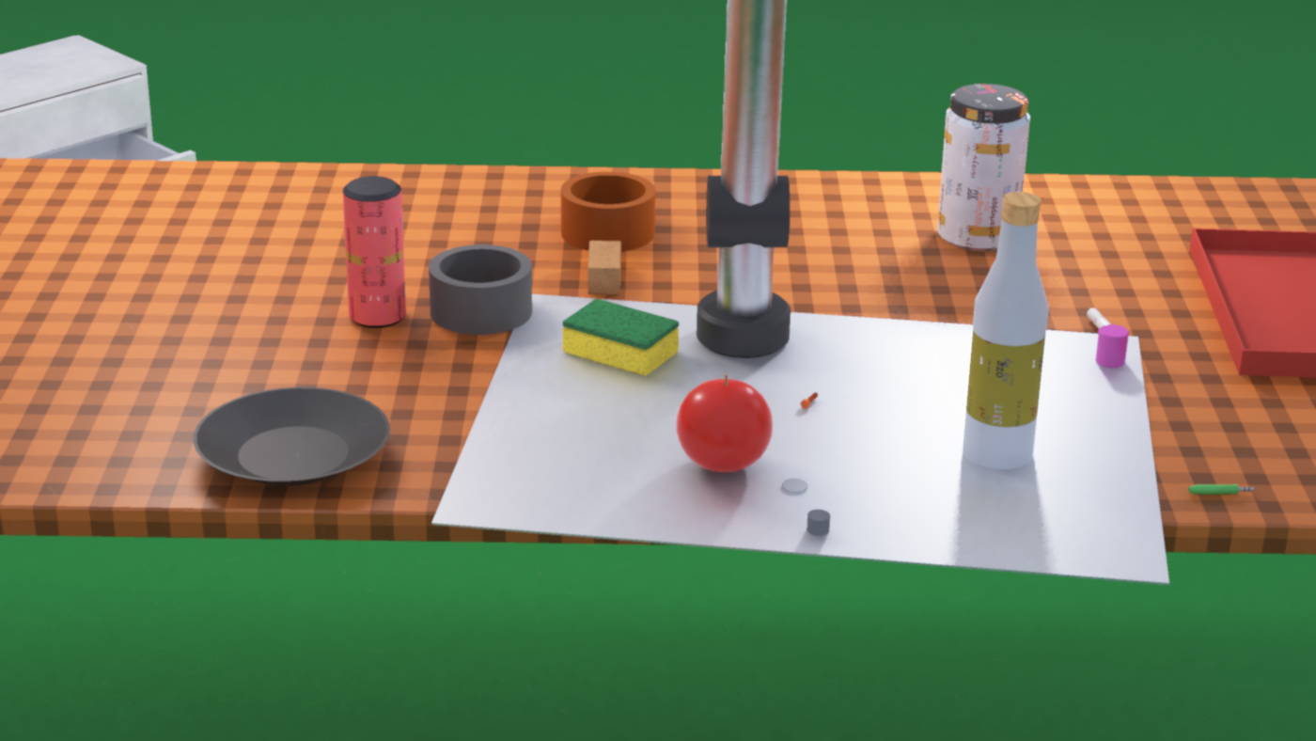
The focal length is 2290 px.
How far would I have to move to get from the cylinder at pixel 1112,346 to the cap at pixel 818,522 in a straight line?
Approximately 1.3 ft
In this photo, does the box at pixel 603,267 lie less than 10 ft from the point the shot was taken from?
Yes
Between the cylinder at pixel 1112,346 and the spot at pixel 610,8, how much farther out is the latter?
Approximately 9.6 ft
